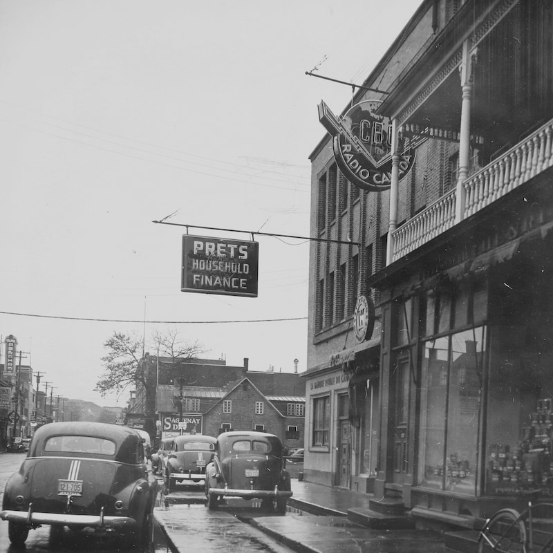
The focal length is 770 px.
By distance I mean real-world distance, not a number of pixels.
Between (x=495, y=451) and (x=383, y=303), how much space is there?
15.8 feet

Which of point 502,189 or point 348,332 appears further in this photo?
point 348,332

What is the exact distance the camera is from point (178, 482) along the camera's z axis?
26094mm

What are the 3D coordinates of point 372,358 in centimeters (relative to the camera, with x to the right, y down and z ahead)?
(248, 212, 1984)

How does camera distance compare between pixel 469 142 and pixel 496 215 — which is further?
pixel 469 142

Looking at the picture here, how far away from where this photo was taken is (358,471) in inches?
884

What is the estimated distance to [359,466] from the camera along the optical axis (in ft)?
73.5

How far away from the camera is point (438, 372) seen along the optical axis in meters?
12.6

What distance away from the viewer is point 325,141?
27.7 m

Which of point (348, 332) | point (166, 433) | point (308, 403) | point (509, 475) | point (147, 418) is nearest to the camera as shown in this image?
point (509, 475)

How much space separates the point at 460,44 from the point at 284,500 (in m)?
10.5

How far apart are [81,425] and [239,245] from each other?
8.16 metres

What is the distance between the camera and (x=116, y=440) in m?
11.1

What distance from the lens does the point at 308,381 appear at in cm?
2872

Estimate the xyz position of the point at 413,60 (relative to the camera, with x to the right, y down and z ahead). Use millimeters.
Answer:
(3388, -5360, 19016)

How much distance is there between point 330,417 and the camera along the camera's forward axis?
25.6 meters

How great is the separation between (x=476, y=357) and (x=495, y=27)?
5.00m

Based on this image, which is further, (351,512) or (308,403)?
(308,403)

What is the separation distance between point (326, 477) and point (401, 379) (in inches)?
480

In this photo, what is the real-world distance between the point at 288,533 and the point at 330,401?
15029 mm

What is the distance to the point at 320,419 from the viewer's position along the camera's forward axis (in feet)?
89.4

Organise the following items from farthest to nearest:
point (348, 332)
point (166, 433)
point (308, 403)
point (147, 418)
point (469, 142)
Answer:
point (147, 418), point (166, 433), point (308, 403), point (348, 332), point (469, 142)

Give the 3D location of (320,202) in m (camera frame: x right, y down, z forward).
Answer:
(1.63, -2.77, 28.53)
